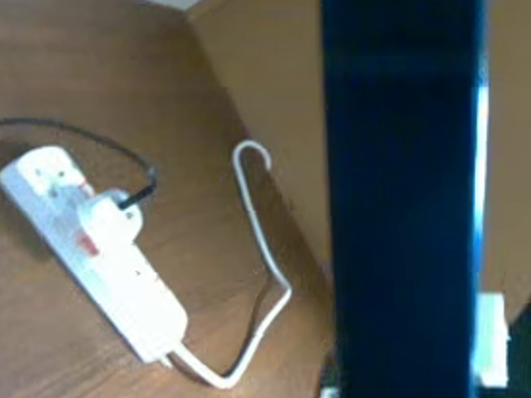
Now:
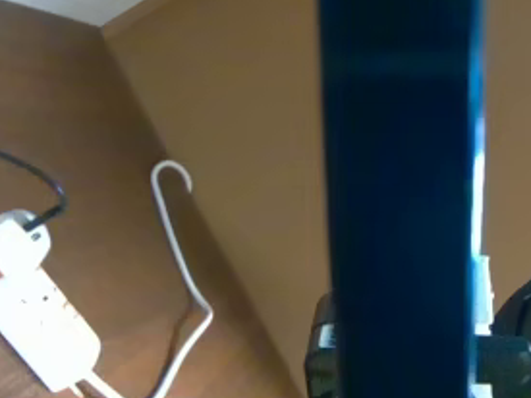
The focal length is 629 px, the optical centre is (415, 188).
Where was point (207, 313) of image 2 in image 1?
[285, 291]
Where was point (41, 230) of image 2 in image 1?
[134, 209]
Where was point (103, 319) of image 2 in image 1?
[189, 294]
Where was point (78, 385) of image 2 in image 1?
[167, 356]
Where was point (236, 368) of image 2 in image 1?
[311, 345]
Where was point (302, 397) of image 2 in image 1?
hidden
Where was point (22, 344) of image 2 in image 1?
[117, 316]
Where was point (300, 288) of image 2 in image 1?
hidden
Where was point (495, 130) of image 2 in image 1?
out of view
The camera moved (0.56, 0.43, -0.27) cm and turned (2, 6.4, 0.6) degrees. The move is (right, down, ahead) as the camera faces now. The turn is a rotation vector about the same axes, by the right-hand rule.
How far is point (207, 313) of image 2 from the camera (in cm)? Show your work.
In image 1: (285, 291)
Lens distortion: small
With the camera's turn undone = (285, 291) rotated by (-2, -6.4, -0.6) degrees = (210, 319)
Shift in y = 319 − 313 = 6 px, too small to triangulate
Estimated depth ≈ 81.1 cm
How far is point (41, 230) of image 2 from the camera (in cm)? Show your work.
In image 1: (134, 209)
Lens distortion: small
With the camera's turn undone = (134, 209) rotated by (-2, -6.4, -0.6) degrees = (45, 236)
Shift in y = 236 − 230 = 6 px, too small to triangulate
Estimated depth ≈ 52.1 cm
